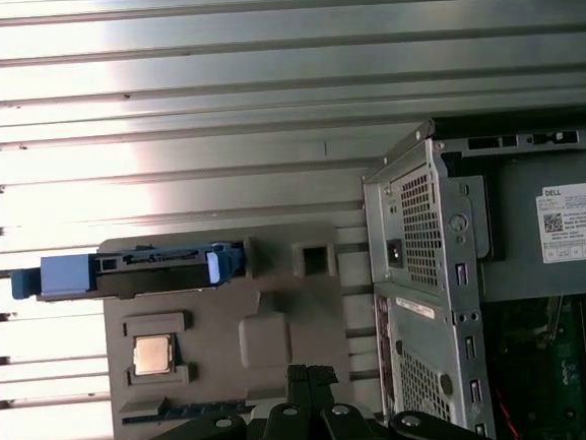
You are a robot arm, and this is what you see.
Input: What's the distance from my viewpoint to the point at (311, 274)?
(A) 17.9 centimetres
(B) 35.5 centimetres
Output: (B)
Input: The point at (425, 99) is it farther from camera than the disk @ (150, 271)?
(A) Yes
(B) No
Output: (A)
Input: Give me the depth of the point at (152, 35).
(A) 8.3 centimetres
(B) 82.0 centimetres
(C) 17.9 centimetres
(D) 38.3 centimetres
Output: (D)
